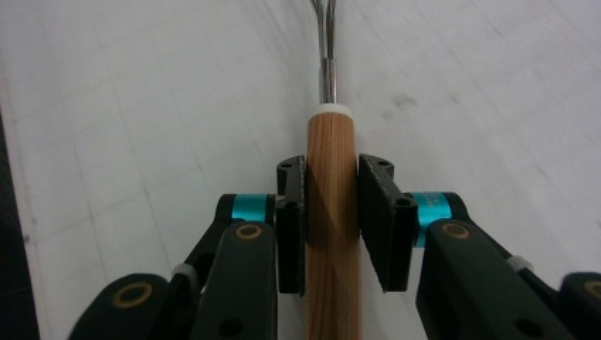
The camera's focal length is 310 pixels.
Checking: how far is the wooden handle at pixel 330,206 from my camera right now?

0.085 meters.

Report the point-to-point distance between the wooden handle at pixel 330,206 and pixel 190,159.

0.070 meters.

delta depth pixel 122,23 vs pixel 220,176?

0.028 meters.

